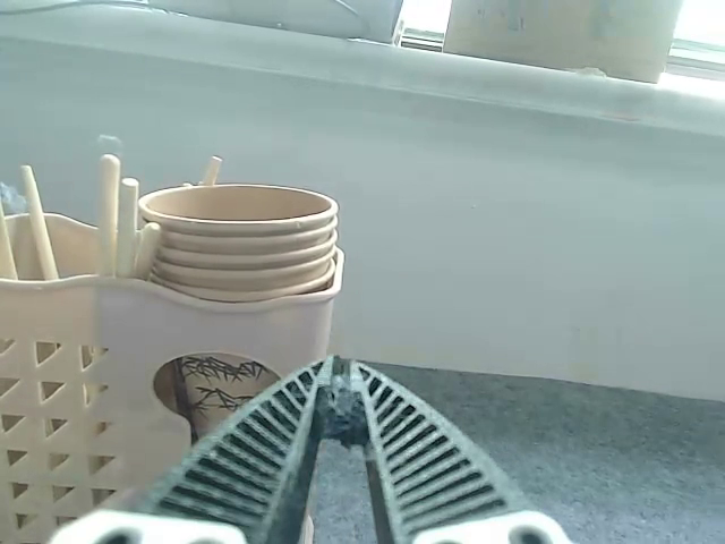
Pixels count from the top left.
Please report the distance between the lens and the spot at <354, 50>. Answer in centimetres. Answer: 39.0 centimetres.
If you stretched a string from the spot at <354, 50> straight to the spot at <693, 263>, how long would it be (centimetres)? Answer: 34.2 centimetres.
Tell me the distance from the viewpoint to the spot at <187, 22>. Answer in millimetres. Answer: 385 millimetres.
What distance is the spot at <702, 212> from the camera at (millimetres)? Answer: 436 millimetres.
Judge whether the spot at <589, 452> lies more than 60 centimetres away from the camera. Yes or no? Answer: No.
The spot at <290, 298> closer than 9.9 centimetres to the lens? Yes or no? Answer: No.
